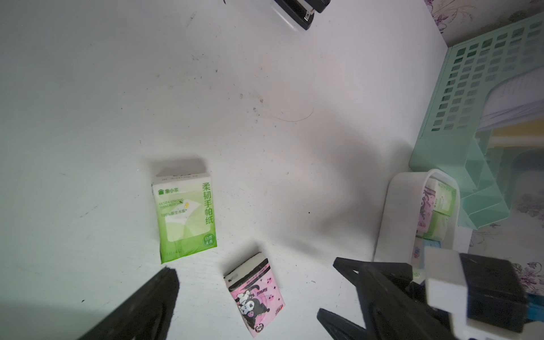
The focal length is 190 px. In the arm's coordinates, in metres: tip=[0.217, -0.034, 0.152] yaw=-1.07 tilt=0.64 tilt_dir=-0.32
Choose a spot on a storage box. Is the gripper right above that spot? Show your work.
Storage box: pixel (391, 220)
Spot straight below the gripper: (214, 214)
Gap right in the picture: about 0.322 m
Gap up in the picture: about -0.054 m
Picture right, in the arm's axes = (cos(yaw), sin(yaw)) = (cos(-1.07), sin(-1.07)) = (0.480, -0.877)
Picture up, in the arm's axes = (-sin(yaw), cos(yaw)) = (0.877, 0.480)
Move = gap right * picture right + gap up * picture up = 0.322 * (0.480, -0.877) + (-0.054) * (0.877, 0.480) = (0.107, -0.308) m
New position = tip + move = (0.217, -0.034) + (0.107, -0.308) = (0.324, -0.342) m
Distance to move = sqrt(0.107^2 + (-0.308)^2) = 0.326 m
Lined up (within 0.02 m)? 0.326 >= 0.02, so no
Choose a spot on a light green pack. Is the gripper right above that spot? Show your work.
Light green pack: pixel (185, 217)
Spot straight below the gripper: (214, 214)
Gap right in the picture: about -0.028 m
Gap up in the picture: about 0.001 m
Picture right, in the arm's axes = (cos(yaw), sin(yaw)) = (cos(-1.07), sin(-1.07)) = (0.480, -0.877)
Picture up, in the arm's axes = (-sin(yaw), cos(yaw)) = (0.877, 0.480)
Move = gap right * picture right + gap up * picture up = -0.028 * (0.480, -0.877) + 0.001 * (0.877, 0.480) = (-0.013, 0.025) m
New position = tip + move = (0.217, -0.034) + (-0.013, 0.025) = (0.204, -0.009) m
Distance to move = sqrt((-0.013)^2 + 0.025^2) = 0.028 m
Lined up (within 0.02 m)? 0.028 >= 0.02, so no
